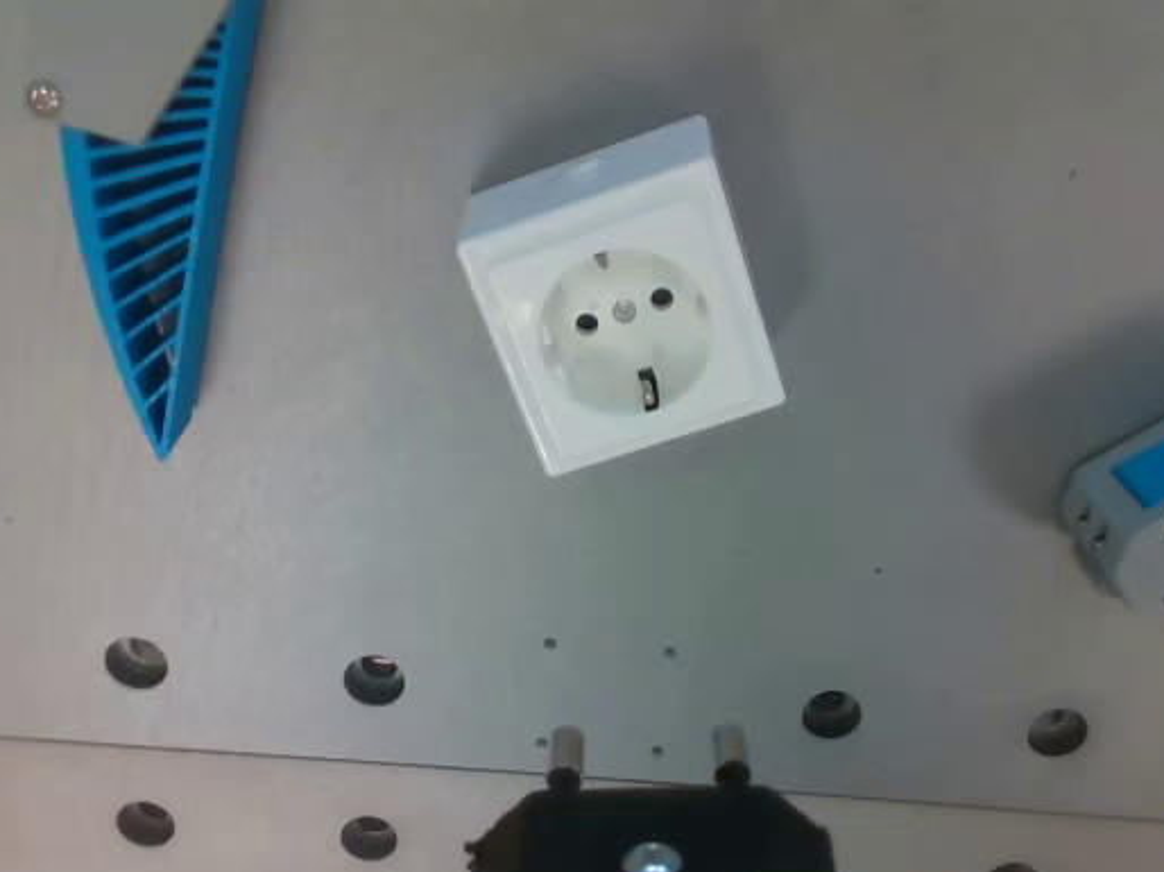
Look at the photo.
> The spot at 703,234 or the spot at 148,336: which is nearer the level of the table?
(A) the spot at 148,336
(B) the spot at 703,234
A
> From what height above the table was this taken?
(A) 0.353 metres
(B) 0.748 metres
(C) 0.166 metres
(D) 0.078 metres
A
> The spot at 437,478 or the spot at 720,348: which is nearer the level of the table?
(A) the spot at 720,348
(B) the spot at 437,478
B
